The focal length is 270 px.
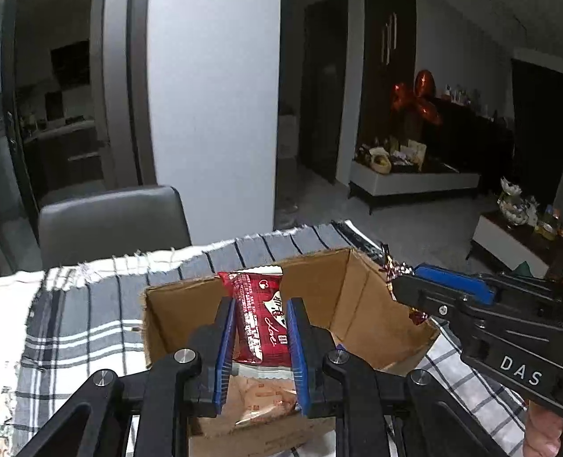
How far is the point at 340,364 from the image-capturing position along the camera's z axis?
75mm

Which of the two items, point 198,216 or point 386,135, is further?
point 386,135

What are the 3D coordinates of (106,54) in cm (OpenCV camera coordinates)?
(-83.9, -87.7, 93.6)

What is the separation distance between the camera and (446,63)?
7.487 ft

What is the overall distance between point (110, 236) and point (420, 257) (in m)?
1.929

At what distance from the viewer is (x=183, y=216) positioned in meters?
0.582

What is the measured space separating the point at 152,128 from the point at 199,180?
0.348 meters

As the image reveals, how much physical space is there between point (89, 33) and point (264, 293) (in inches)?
140.18

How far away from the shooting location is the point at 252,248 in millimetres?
562

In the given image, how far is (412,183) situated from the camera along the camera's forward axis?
7.808 ft

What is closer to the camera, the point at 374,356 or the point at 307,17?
the point at 374,356

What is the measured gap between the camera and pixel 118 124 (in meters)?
1.109

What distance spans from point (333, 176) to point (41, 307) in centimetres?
285.6

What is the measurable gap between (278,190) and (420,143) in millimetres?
1551

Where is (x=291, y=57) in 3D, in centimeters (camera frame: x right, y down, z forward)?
(16.2, -217.6, 300.1)

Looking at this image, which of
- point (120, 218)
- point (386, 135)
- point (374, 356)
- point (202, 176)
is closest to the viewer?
point (374, 356)

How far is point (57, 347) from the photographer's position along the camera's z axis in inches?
11.30

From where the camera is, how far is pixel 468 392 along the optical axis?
27.5cm

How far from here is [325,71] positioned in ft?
8.647

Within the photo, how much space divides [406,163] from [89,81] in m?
3.668

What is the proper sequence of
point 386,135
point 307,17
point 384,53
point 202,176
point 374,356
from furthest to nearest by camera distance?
point 307,17 > point 386,135 > point 384,53 > point 202,176 > point 374,356

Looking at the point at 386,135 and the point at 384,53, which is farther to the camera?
the point at 386,135

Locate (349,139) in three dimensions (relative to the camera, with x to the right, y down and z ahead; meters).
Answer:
(0.676, -0.865, 2.516)
